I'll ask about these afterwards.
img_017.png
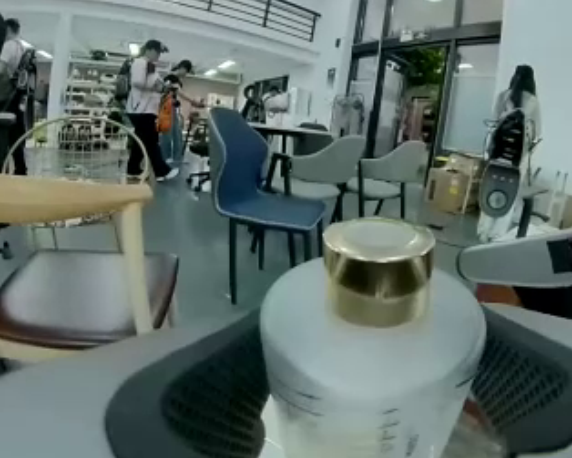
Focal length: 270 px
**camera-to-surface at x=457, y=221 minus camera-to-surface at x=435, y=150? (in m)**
-1.30 m

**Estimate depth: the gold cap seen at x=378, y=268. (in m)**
0.06 m

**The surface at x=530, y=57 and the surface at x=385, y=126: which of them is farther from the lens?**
The surface at x=385, y=126

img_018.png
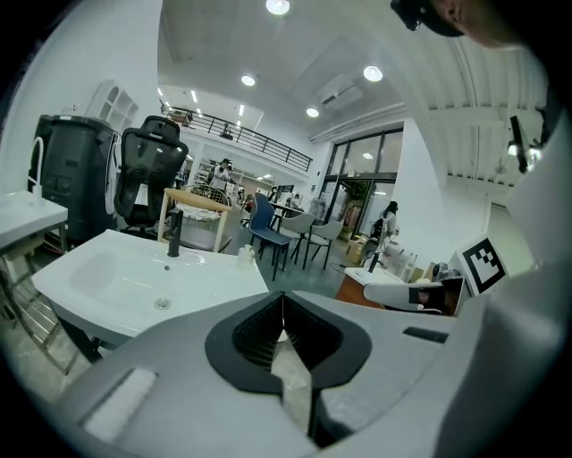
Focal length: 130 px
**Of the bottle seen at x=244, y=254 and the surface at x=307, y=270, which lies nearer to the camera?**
The bottle seen at x=244, y=254

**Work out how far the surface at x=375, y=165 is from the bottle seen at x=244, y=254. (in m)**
5.20 m

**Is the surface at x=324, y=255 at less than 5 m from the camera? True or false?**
True

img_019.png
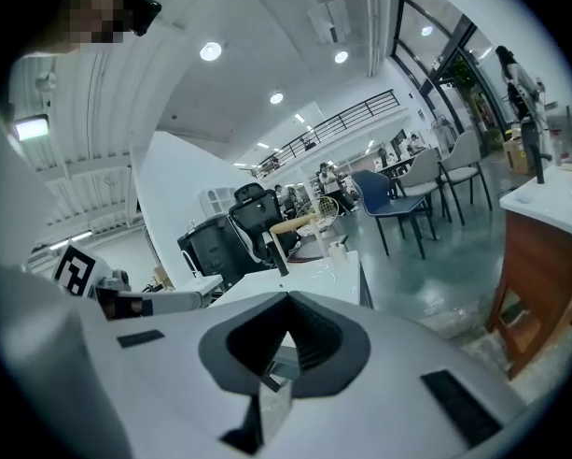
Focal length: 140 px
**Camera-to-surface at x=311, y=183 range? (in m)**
5.74 m

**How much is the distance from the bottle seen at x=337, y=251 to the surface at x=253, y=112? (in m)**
6.56 m

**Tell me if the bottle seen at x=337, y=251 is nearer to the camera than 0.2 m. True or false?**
False

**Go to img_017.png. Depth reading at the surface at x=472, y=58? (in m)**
3.03 m

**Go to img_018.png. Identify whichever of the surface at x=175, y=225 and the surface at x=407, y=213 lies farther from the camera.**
The surface at x=407, y=213

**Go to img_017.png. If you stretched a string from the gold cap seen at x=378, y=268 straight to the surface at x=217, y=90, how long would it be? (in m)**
7.02 m

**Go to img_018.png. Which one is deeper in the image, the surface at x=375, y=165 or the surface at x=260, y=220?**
The surface at x=375, y=165

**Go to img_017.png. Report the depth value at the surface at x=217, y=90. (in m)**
6.09 m

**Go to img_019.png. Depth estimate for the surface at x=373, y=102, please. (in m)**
3.62 m

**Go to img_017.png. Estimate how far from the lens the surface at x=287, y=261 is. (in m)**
1.68 m

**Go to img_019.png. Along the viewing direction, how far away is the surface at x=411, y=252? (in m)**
0.99 m

